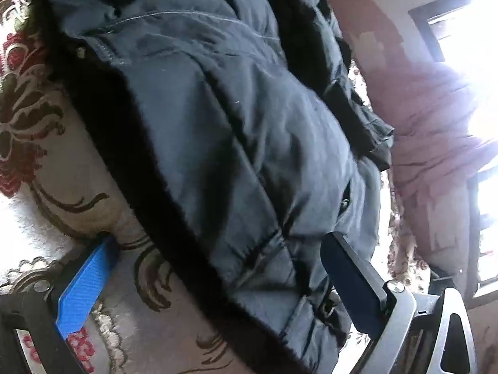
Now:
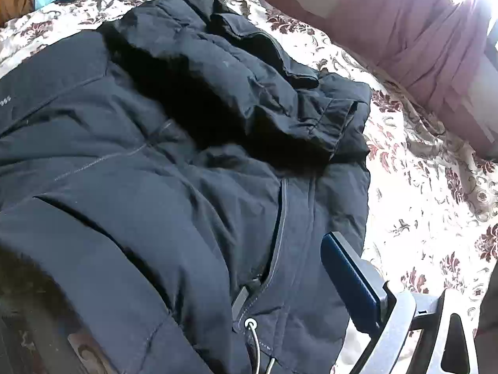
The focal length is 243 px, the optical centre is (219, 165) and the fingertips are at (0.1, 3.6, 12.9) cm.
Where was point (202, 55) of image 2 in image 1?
[323, 22]
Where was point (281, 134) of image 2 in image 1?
[350, 110]
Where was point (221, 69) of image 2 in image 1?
[330, 41]
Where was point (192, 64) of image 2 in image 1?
[317, 20]
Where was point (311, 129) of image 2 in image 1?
[368, 123]
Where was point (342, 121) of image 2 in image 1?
[383, 135]
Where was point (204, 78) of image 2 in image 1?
[321, 35]
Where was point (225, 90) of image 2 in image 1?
[329, 54]
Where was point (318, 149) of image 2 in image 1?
[368, 139]
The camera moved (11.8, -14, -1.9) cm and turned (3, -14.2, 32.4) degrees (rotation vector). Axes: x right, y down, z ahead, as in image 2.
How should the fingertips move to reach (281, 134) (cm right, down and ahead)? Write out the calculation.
In image 1: (350, 110)
Lens distortion: too large to triangulate
Depth ≈ 29.1 cm
Right of the camera ≈ 7.7 cm
Down from the camera ≈ -3.8 cm
From the fingertips = (right, down, depth) - fingertips = (7.7, -3.8, 29.1) - (0.1, 3.6, 12.9) = (7.6, -7.4, 16.2) cm
If I closed now, would that point be between the fingertips? no
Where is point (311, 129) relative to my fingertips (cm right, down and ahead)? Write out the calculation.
In image 1: (368, 123)
Lens distortion: too large to triangulate
Depth ≈ 29.5 cm
Right of the camera ≈ 11.9 cm
Down from the camera ≈ -4.5 cm
From the fingertips = (right, down, depth) - fingertips = (11.9, -4.5, 29.5) - (0.1, 3.6, 12.9) = (11.8, -8.1, 16.6) cm
If I closed now, would that point be between the fingertips? no
